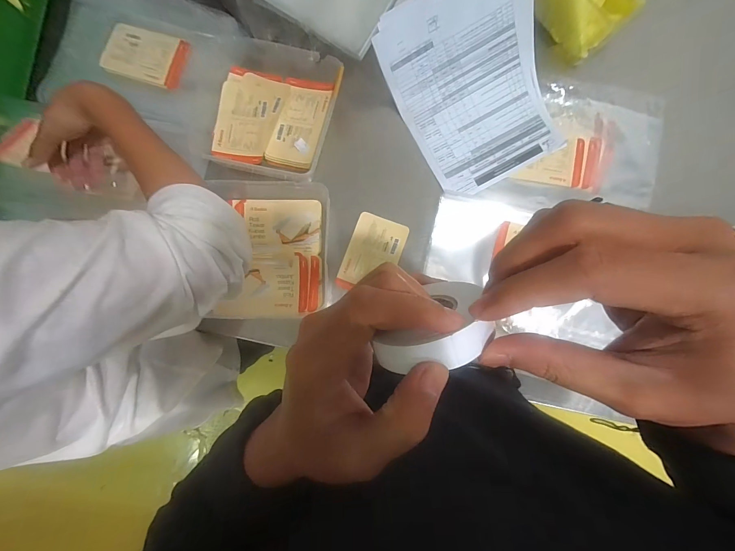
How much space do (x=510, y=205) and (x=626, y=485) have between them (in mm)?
383

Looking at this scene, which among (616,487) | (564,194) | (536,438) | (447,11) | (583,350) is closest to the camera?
(583,350)

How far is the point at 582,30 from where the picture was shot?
18.99 inches

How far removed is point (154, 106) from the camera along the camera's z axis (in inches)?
20.70

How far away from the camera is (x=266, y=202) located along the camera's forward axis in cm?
49.6

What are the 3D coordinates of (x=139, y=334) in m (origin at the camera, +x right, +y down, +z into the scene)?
(-0.199, 0.052, 0.277)

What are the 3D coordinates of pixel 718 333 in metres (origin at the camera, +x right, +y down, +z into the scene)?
(0.113, 0.019, 0.102)

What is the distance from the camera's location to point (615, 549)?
0.863ft

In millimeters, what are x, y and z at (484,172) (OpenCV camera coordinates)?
(192, -169, 522)

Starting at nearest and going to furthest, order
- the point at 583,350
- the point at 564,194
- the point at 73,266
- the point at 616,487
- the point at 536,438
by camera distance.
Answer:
the point at 583,350 < the point at 73,266 < the point at 616,487 < the point at 536,438 < the point at 564,194

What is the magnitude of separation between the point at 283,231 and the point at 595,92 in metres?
0.560

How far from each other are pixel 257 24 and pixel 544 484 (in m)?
0.718

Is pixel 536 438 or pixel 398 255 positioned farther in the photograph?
pixel 398 255

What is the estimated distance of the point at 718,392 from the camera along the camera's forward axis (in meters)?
0.113

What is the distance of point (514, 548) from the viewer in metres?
0.299

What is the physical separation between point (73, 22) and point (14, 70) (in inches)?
4.91

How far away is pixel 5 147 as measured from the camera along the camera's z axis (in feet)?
1.278

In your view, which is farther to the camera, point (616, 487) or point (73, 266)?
point (616, 487)

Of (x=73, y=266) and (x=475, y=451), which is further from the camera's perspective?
(x=475, y=451)

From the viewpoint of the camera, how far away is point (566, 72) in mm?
533

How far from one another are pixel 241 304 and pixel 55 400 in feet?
0.689

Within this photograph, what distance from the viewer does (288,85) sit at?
0.501 m

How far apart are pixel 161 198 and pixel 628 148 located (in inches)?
26.19
